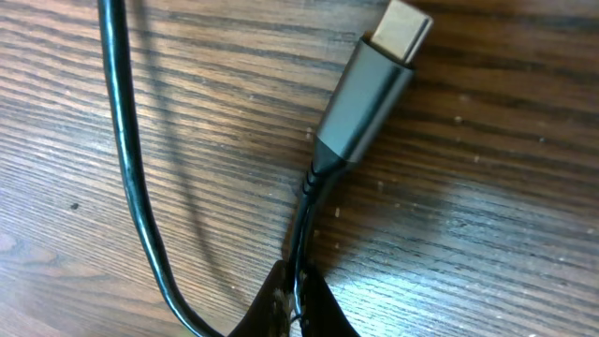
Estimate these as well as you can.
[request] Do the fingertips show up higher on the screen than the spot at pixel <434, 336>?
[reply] yes
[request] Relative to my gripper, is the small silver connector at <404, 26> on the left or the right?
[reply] right
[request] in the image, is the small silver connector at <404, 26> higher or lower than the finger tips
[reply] higher
